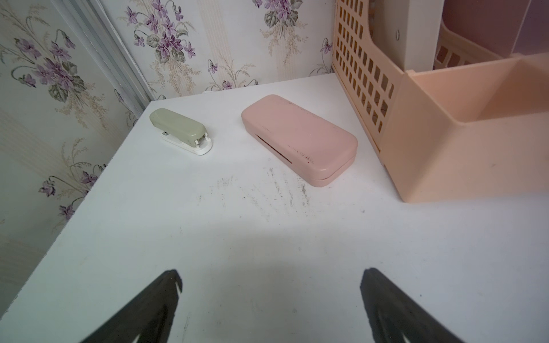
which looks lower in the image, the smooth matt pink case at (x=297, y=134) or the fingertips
The fingertips are lower in the image.
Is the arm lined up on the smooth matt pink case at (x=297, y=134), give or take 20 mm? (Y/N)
N
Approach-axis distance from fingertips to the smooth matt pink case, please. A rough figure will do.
I'd say 163 mm.
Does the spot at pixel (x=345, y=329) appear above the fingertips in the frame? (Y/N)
N.
